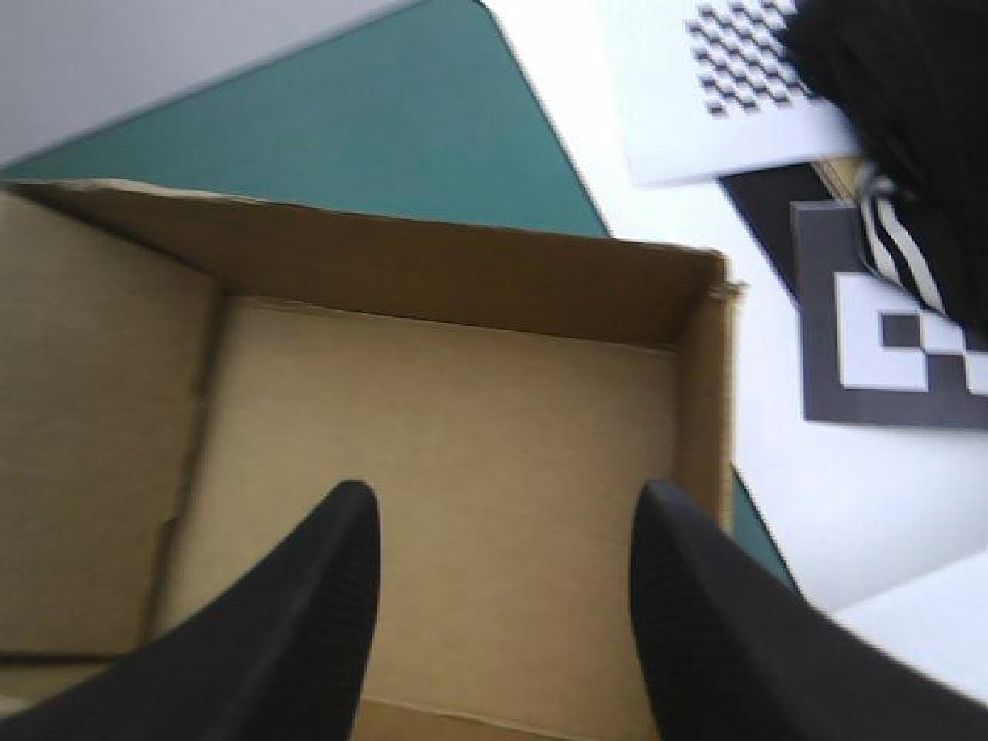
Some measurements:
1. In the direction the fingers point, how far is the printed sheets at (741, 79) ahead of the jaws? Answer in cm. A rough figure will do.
35 centimetres
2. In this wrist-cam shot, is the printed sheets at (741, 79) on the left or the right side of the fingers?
Right
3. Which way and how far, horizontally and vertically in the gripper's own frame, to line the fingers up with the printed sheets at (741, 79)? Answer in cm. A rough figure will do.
Right by 14 centimetres; up by 6 centimetres
